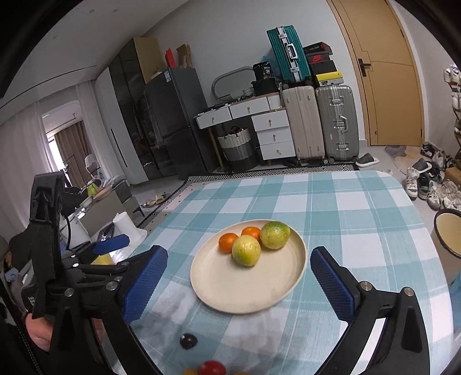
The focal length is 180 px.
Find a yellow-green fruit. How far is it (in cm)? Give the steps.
Pixel: (245, 247)
Edge pixels: (241, 265), (251, 236)
Apparent size = √((251 - 241)² + (265 - 236)²) = 31 px
Actual size ≈ 5.0 cm
Depth = focal length × actual size / apparent size = 180 × 5.0 / 31 = 29.0 cm
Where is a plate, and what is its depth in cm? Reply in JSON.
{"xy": [232, 288], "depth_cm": 26.2}
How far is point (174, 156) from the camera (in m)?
2.232
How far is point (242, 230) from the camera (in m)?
0.339
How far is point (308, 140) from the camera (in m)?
1.520
